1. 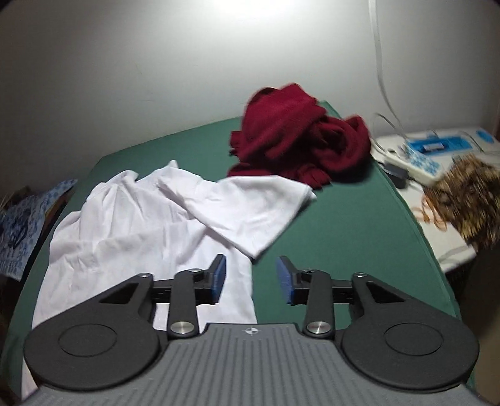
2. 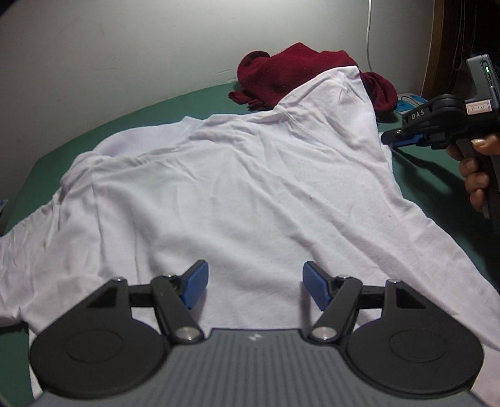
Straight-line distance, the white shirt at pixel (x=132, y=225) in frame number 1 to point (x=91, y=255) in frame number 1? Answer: ~9.8 cm.
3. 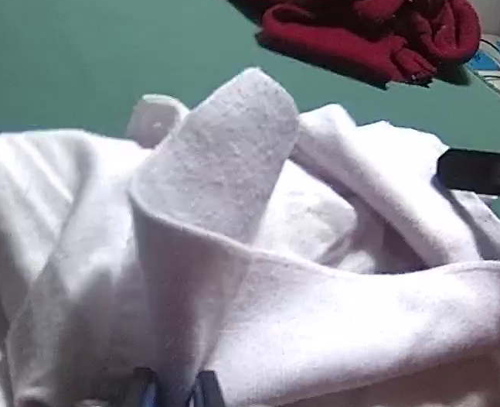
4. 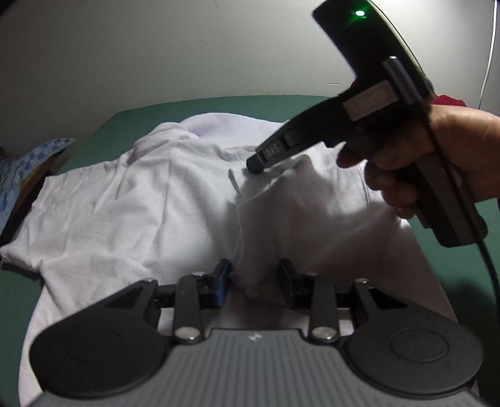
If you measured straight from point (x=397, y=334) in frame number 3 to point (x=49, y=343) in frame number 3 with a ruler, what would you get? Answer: ~10.4 cm.
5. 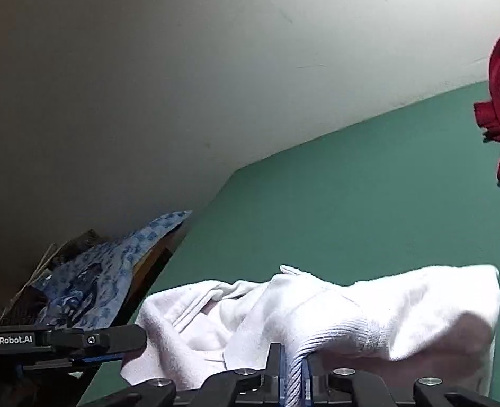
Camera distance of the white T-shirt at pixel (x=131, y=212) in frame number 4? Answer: ~19.6 cm.
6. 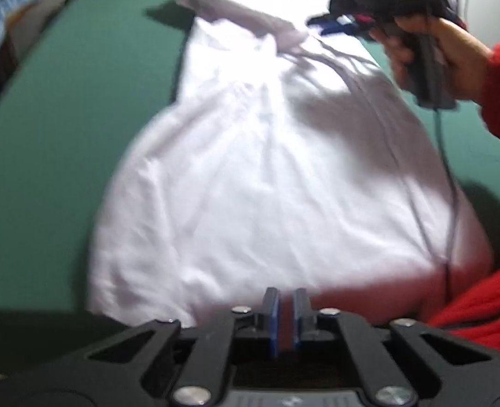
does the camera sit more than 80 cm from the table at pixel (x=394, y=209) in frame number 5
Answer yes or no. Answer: No.
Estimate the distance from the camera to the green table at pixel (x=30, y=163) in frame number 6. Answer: ~26.5 cm.
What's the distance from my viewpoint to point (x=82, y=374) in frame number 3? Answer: ~13.4 cm.
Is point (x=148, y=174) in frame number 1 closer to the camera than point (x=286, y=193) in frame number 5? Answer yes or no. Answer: Yes.
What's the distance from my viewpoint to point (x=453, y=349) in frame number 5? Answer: ~13.6 cm.
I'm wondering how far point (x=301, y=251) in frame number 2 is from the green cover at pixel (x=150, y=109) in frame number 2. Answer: ~47.7 cm.
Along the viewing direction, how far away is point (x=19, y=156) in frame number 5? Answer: ~115.0 cm.
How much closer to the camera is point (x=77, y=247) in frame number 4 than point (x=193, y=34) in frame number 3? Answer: 25.1 cm.
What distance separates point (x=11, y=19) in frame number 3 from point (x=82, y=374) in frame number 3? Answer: ~30.6 cm.
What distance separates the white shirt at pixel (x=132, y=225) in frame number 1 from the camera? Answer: ~36.0 cm.
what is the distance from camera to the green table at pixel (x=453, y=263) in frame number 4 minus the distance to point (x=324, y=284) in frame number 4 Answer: ~7.0 cm.
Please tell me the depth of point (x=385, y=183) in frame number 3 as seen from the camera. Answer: ~22.5 cm.
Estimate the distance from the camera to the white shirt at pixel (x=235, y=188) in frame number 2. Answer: ~23.3 cm.
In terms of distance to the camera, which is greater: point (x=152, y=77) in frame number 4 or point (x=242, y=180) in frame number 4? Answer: Point (x=152, y=77) in frame number 4.
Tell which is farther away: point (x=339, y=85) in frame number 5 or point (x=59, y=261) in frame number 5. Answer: Point (x=59, y=261) in frame number 5.
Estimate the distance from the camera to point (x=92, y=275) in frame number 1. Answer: ~30.1 cm.
